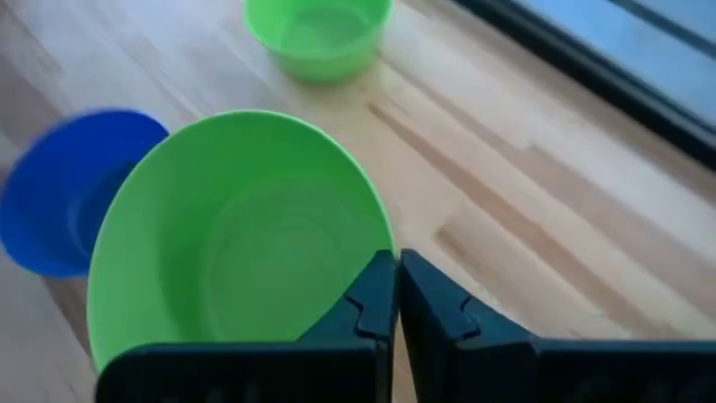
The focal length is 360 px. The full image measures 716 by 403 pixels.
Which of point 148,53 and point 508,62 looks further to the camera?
point 148,53

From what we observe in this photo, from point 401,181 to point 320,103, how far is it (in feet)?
0.321

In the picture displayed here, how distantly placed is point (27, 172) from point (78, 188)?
33 mm

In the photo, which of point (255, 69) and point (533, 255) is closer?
point (533, 255)

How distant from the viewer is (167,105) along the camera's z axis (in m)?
0.311

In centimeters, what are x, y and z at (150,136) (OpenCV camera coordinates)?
(-15.7, -4.9, 26.4)

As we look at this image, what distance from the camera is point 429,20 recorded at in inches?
12.99

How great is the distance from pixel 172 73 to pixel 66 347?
0.231 m

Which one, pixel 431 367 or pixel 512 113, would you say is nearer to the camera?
pixel 431 367

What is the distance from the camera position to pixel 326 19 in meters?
0.333

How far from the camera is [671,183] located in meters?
0.261

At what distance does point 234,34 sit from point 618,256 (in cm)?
36.5

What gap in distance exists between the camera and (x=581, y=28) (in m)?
0.301

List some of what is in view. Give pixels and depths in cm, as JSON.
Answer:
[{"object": "green bowl", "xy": [242, 242], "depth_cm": 15.3}]

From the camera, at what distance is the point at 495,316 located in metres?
0.066

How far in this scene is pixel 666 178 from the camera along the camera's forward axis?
26.2cm

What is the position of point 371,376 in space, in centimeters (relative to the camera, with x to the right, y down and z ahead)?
(0.1, 1.7, 3.4)

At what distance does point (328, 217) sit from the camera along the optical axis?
0.477 ft
